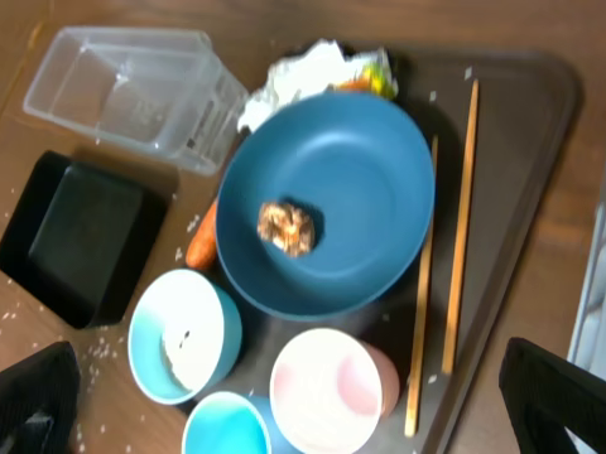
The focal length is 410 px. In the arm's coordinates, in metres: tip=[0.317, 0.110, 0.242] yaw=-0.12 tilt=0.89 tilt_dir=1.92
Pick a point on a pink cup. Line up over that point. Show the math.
Pink cup: at (335, 390)
Spot straight below the gripper: (457, 371)
Error right in the picture ≈ -0.062 m
Error up in the picture ≈ -0.012 m
Picture right, in the arm's axes = (cos(yaw), sin(yaw)) = (cos(-0.12), sin(-0.12)) = (0.993, -0.120)
Picture up, in the arm's axes = (-sin(yaw), cos(yaw)) = (0.120, 0.993)
Move = error right × picture right + error up × picture up = -0.062 × (0.993, -0.120) + (-0.012) × (0.120, 0.993) = (-0.063, -0.004) m
New position = tip + move = (0.317, 0.110) + (-0.063, -0.004) = (0.254, 0.106) m
Distance to move = √((-0.063)² + (-0.004)²) = 0.063 m
Lined up to begin with (within 0.02 m)? 0.063 ≥ 0.02, so no
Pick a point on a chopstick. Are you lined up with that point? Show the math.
Chopstick: at (455, 296)
Spot straight below the gripper: (457, 371)
Error right in the picture ≈ 0.005 m
Error up in the picture ≈ 0.054 m
Picture right, in the arm's axes = (cos(yaw), sin(yaw)) = (cos(-0.12), sin(-0.12)) = (0.993, -0.120)
Picture up, in the arm's axes = (-sin(yaw), cos(yaw)) = (0.120, 0.993)
Move = error right × picture right + error up × picture up = 0.005 × (0.993, -0.120) + 0.054 × (0.120, 0.993) = (0.011, 0.053) m
New position = tip + move = (0.317, 0.110) + (0.011, 0.053) = (0.328, 0.163) m
Distance to move = √(0.011² + 0.053²) = 0.054 m
Lined up (within 0.02 m)? 0.054 ≥ 0.02, so no
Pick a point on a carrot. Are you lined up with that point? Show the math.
Carrot: at (202, 251)
Spot straight below the gripper: (457, 371)
Error right in the picture ≈ -0.229 m
Error up in the picture ≈ 0.114 m
Picture right, in the arm's axes = (cos(yaw), sin(yaw)) = (cos(-0.12), sin(-0.12)) = (0.993, -0.120)
Picture up, in the arm's axes = (-sin(yaw), cos(yaw)) = (0.120, 0.993)
Move = error right × picture right + error up × picture up = -0.229 × (0.993, -0.120) + 0.114 × (0.120, 0.993) = (-0.214, 0.141) m
New position = tip + move = (0.317, 0.110) + (-0.214, 0.141) = (0.103, 0.251) m
Distance to move = √((-0.214)² + 0.141²) = 0.256 m
Lined up (within 0.02 m)? 0.256 ≥ 0.02, so no
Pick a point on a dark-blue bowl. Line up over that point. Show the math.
Dark-blue bowl: at (335, 158)
Spot straight below the gripper: (457, 371)
Error right in the picture ≈ -0.088 m
Error up in the picture ≈ 0.194 m
Picture right, in the arm's axes = (cos(yaw), sin(yaw)) = (cos(-0.12), sin(-0.12)) = (0.993, -0.120)
Picture up, in the arm's axes = (-sin(yaw), cos(yaw)) = (0.120, 0.993)
Move = error right × picture right + error up × picture up = -0.088 × (0.993, -0.120) + 0.194 × (0.120, 0.993) = (-0.064, 0.203) m
New position = tip + move = (0.317, 0.110) + (-0.064, 0.203) = (0.253, 0.313) m
Distance to move = √((-0.064)² + 0.203²) = 0.213 m
Lined up to begin with (within 0.02 m)? 0.213 ≥ 0.02, so no
